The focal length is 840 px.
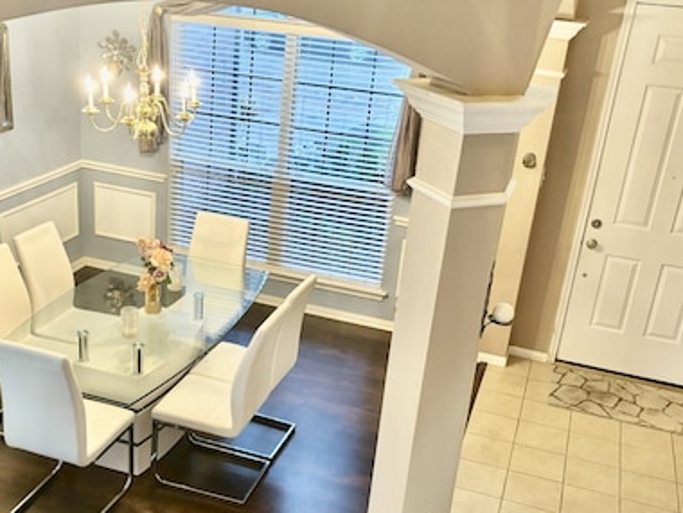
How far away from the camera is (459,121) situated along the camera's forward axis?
92.6 inches

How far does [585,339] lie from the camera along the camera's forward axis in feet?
18.8

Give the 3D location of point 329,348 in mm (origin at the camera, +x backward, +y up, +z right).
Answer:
(-5902, -646, -85)

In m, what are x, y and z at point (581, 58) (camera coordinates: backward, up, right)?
(-5.24, 1.18, 1.43)

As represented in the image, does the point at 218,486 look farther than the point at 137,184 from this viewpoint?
No

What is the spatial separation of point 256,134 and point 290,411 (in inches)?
86.7

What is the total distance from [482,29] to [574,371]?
3.95m

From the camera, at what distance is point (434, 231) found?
8.49 ft

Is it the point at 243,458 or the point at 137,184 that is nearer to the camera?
the point at 243,458

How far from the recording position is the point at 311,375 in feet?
18.0

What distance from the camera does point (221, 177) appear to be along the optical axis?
6.38m

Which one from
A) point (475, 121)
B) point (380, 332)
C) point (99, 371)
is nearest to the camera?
point (475, 121)

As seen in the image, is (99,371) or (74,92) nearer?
(99,371)

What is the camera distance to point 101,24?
20.3 feet

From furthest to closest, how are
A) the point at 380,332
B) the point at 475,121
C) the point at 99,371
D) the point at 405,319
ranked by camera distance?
the point at 380,332 > the point at 99,371 > the point at 405,319 > the point at 475,121

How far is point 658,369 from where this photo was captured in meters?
5.69

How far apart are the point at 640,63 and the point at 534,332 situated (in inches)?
72.1

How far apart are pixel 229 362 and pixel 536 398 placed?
203cm

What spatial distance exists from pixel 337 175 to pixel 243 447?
2.28 m

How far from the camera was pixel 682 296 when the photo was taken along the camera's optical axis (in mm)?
5484

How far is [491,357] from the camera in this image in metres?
5.76

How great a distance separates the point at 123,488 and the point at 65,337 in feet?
2.72

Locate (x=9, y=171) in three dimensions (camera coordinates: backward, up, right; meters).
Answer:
(-5.80, 0.59, -2.33)
